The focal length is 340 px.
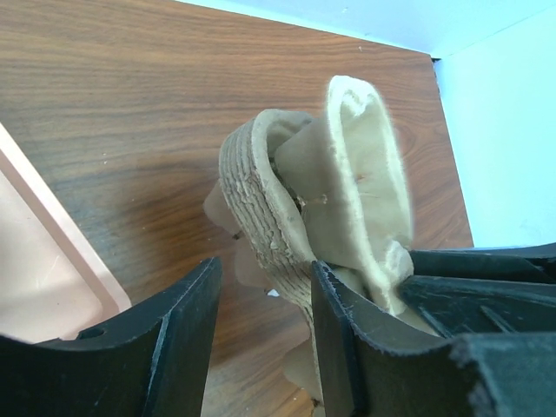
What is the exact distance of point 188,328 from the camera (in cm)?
9.4

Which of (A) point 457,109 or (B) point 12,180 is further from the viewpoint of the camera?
(A) point 457,109

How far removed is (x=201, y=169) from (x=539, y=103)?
1.911 ft

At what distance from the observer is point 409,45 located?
21.48 inches

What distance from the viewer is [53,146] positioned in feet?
0.703

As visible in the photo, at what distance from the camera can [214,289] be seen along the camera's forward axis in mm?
132

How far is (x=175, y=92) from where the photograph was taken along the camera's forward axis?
0.897 feet

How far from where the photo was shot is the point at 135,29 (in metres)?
0.259

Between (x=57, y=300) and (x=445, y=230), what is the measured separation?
52.7 cm

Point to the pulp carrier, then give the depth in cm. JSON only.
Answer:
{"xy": [347, 200], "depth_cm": 14.0}

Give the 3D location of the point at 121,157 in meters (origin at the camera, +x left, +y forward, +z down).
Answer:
(0.116, 0.240, -0.038)

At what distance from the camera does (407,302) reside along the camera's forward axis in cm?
16.5

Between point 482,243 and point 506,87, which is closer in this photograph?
point 506,87

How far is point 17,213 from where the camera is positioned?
7.27 inches

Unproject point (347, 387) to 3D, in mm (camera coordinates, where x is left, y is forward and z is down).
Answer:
(-13, 71, 37)

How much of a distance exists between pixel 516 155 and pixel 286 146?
0.599 metres

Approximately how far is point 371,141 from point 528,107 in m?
0.547

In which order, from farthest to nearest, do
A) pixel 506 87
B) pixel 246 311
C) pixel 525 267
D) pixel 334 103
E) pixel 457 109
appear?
pixel 457 109 → pixel 506 87 → pixel 246 311 → pixel 525 267 → pixel 334 103
